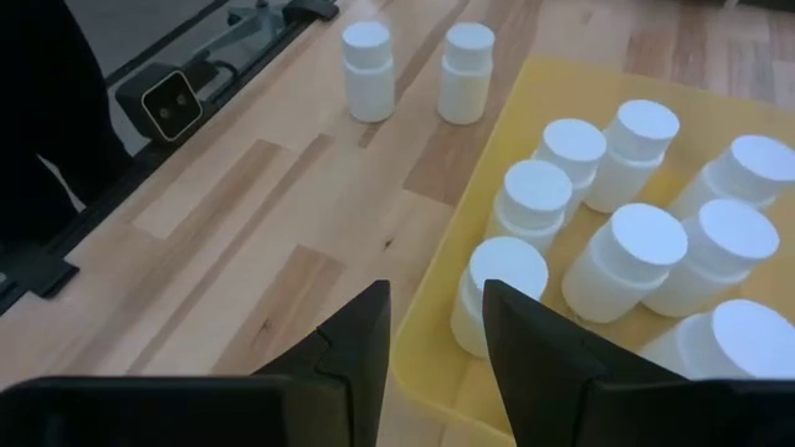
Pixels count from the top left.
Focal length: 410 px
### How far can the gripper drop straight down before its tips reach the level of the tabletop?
The tips are 134 millimeters up.

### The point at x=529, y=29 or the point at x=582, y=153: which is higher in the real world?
The point at x=582, y=153 is higher.

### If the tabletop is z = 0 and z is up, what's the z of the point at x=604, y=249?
Its height is 60 millimeters.

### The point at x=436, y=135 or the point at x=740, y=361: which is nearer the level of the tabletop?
It's the point at x=436, y=135.

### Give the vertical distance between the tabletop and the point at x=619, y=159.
Its height is 51 millimeters.

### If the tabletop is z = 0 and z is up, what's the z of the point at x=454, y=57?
It's 59 millimeters up.

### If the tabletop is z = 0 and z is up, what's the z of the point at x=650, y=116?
It's 72 millimeters up.

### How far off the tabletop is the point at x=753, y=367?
Its height is 72 millimeters.

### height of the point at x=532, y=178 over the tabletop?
It's 72 millimeters up.

